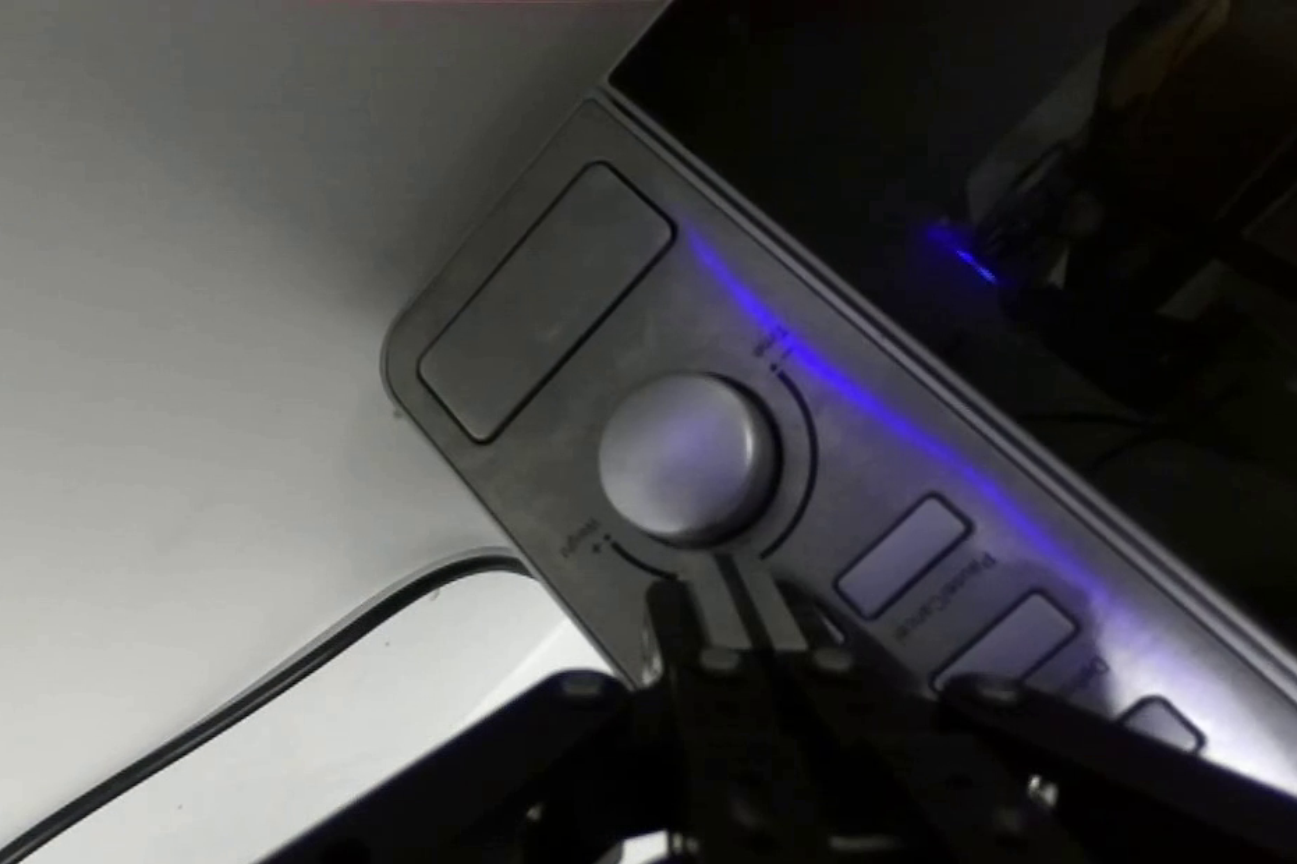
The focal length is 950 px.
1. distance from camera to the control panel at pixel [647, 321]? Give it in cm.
18.6 centimeters
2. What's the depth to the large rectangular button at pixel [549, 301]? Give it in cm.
19.6 centimeters
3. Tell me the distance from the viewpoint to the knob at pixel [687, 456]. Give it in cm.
17.0 centimeters
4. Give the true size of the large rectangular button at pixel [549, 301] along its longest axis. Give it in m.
0.059 meters
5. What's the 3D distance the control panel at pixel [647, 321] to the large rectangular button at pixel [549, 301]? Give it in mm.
22 millimeters
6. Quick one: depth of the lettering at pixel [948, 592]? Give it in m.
0.157 meters
